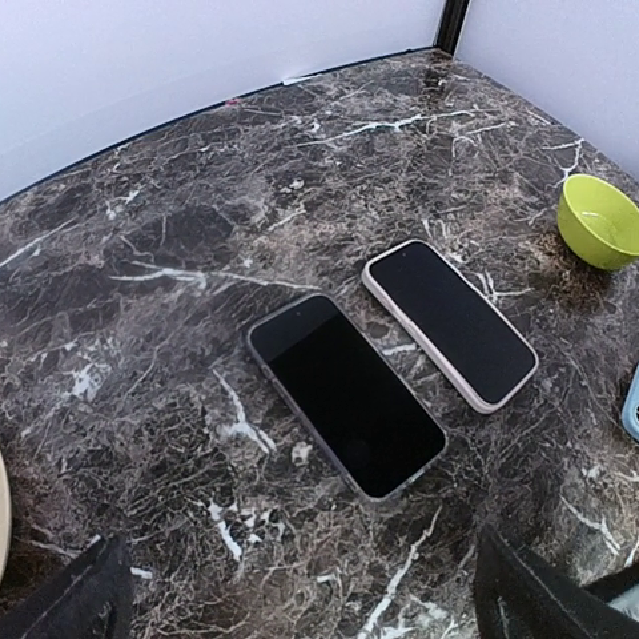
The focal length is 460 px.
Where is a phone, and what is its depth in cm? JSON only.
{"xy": [368, 420], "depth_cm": 29.0}
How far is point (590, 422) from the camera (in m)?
0.305
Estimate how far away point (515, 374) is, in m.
0.313
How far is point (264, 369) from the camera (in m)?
0.307
